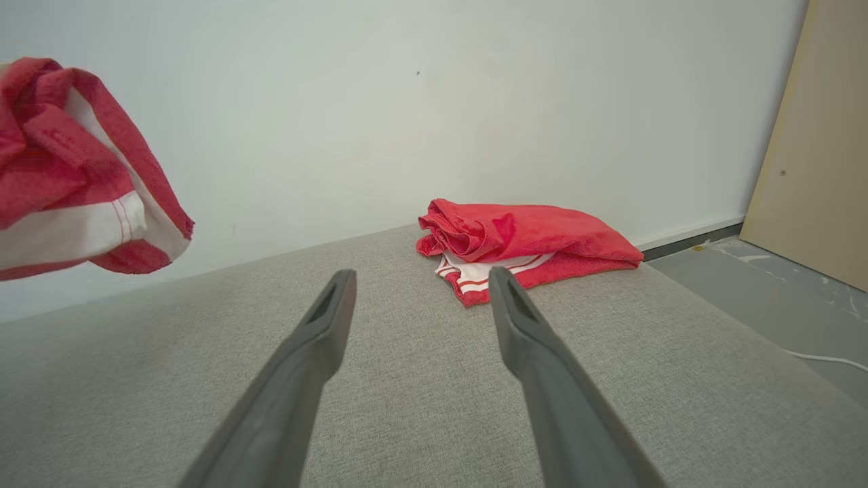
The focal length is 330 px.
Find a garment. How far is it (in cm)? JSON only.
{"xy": [546, 241], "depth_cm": 32.0}
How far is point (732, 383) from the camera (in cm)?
21.2
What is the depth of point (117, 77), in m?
0.459
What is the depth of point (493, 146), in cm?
65.0
